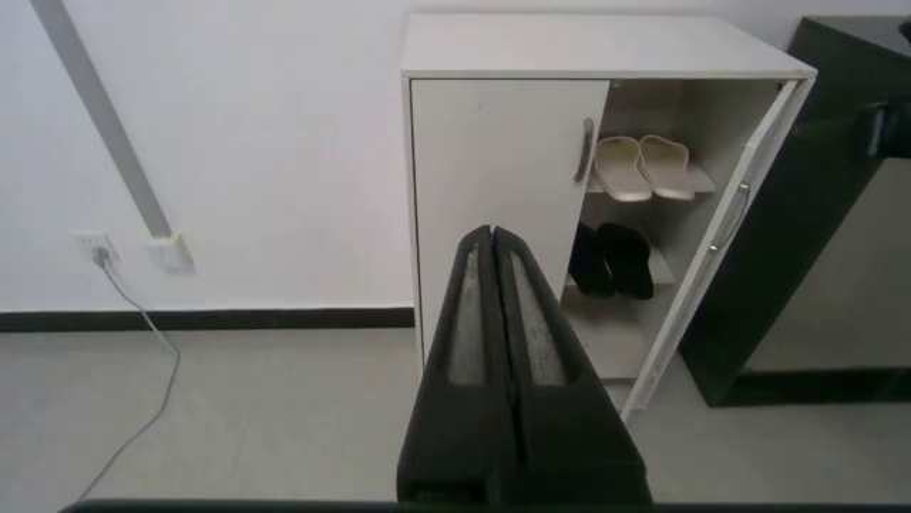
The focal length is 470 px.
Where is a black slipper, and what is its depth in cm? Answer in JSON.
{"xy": [628, 250], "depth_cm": 97.2}
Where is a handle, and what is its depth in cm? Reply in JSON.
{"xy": [590, 123], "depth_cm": 62.4}
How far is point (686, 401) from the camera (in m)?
1.169
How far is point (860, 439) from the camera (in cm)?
111.3
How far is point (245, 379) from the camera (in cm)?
118.7
